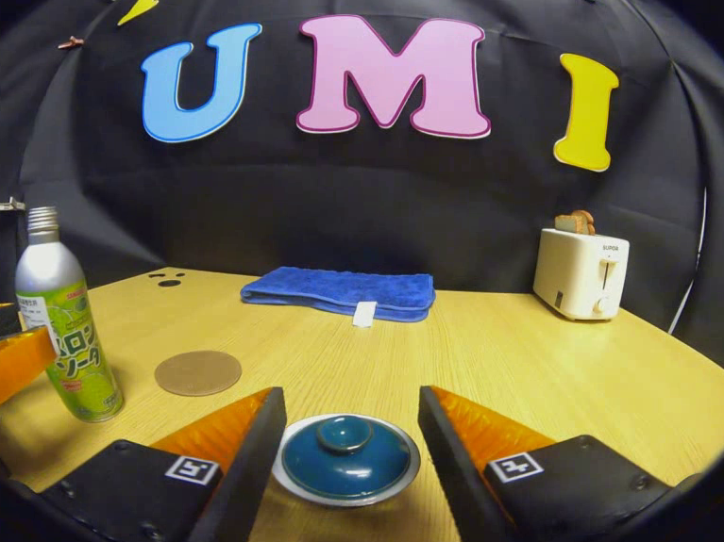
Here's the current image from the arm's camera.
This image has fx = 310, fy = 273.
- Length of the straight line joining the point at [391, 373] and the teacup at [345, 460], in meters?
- Around 0.212 m.
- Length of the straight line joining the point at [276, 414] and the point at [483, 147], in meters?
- Around 0.595 m.
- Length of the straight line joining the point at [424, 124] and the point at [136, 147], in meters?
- Around 0.661 m.
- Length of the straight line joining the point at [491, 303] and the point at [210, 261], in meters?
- Around 0.675 m.
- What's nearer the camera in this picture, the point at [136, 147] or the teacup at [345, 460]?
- It looks like the teacup at [345, 460] is nearer.
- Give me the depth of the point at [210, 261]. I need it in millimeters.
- Approximately 701 mm.
